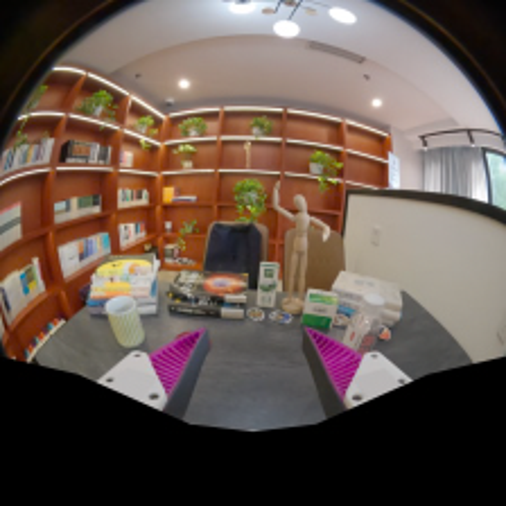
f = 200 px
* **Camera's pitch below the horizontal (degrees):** 18°
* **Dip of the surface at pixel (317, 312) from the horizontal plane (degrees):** 87°
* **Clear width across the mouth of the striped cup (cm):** 7.5 centimetres
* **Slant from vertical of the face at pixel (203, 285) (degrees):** 87°
